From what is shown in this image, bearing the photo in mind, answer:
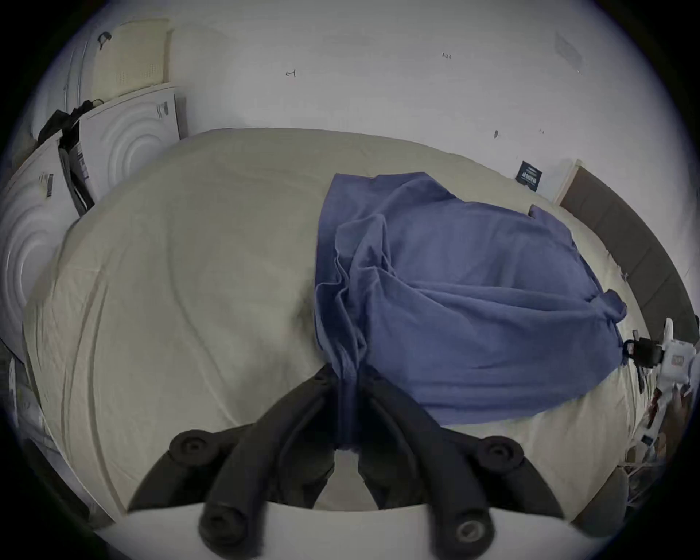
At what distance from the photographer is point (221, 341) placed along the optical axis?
130 mm

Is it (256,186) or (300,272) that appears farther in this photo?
(256,186)

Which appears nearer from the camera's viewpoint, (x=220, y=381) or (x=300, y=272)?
(x=220, y=381)

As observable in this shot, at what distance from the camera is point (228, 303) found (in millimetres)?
149

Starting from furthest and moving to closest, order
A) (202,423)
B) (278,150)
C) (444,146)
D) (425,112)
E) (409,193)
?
(444,146) → (425,112) → (278,150) → (409,193) → (202,423)

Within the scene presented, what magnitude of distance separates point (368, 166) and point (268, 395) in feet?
1.347

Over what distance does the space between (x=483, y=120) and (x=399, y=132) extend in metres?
0.422

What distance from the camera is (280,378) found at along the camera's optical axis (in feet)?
0.404

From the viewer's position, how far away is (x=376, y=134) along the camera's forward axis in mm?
772

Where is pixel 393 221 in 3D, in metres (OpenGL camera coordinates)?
(0.050, 0.069, -0.230)

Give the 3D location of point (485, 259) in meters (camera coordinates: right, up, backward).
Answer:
(0.168, 0.027, -0.221)

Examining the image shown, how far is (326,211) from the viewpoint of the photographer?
23.3 centimetres

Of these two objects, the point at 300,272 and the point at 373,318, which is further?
the point at 300,272

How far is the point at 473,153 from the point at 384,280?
1025 millimetres

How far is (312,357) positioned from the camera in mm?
135

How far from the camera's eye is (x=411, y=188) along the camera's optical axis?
26.3 cm

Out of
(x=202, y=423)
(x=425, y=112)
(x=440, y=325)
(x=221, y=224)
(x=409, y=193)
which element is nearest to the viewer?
(x=202, y=423)

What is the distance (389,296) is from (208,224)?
8.81 inches

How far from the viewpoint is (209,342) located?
0.127 metres

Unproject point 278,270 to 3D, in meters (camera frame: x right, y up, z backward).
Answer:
(-0.064, 0.009, -0.176)

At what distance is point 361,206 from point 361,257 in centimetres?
8.8

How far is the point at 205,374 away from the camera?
113mm

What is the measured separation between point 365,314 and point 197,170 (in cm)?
46.0
